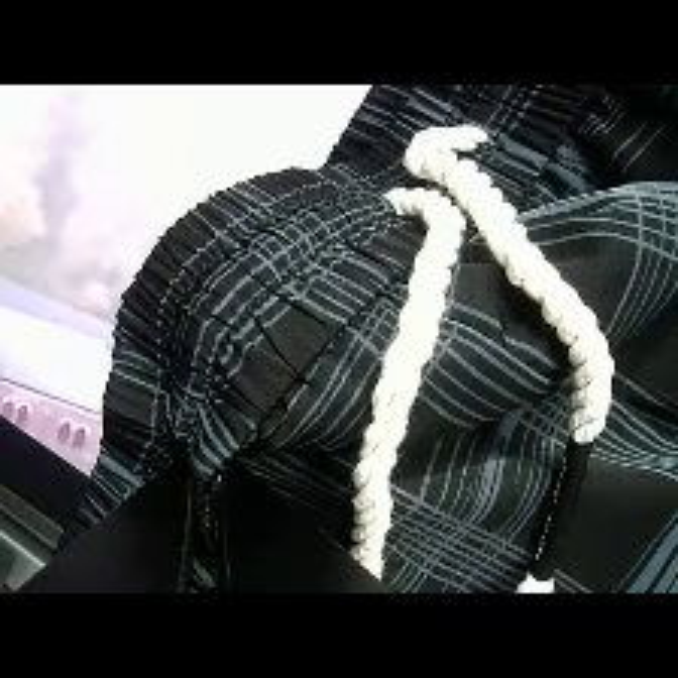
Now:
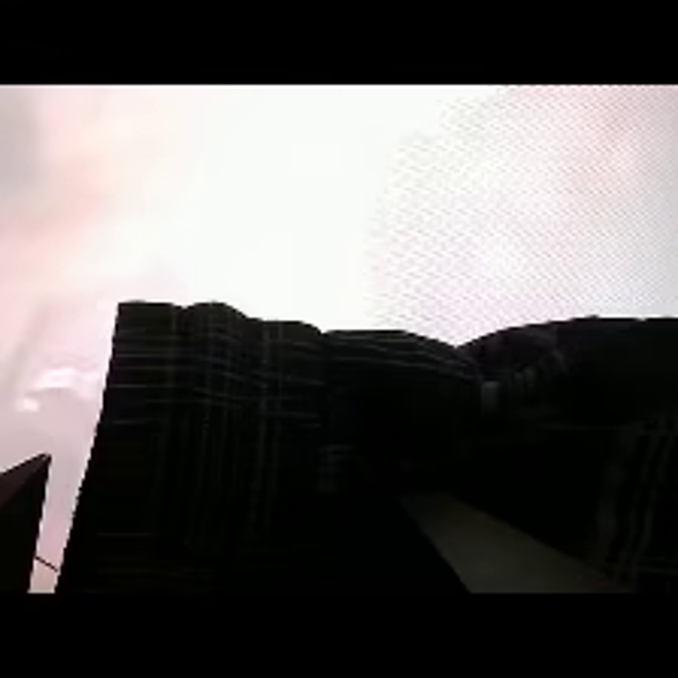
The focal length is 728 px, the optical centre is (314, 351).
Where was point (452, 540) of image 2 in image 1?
on the gripper
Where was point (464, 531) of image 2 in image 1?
on the gripper
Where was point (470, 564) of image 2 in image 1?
on the gripper
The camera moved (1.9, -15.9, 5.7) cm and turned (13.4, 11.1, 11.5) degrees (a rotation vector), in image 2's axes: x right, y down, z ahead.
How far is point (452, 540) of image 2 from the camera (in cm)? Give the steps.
Same point in image 1: it moves with the camera, so can't triangulate
Depth ≈ 11.8 cm
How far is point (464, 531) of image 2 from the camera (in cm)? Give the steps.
Same point in image 1: it moves with the camera, so can't triangulate
Depth ≈ 12.0 cm
